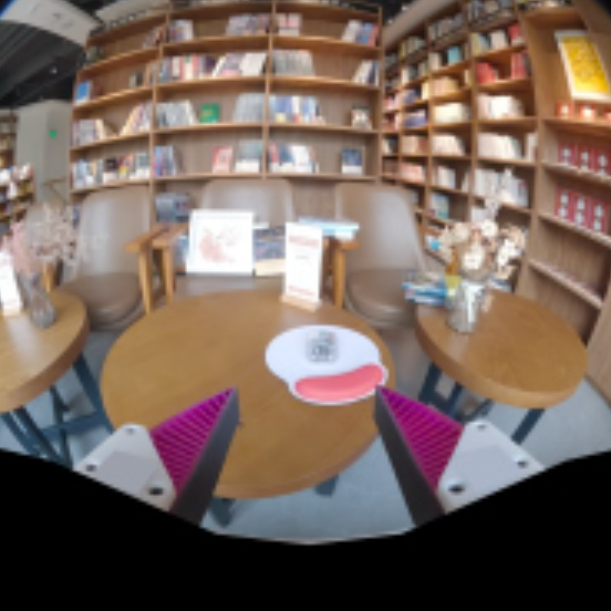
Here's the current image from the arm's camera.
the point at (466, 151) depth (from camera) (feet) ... 8
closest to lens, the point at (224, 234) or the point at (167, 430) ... point at (167, 430)
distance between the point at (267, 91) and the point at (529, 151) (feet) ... 7
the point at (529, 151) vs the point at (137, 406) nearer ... point at (137, 406)
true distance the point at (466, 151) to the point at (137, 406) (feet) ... 11
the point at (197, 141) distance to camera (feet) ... 7
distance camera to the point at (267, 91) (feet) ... 5
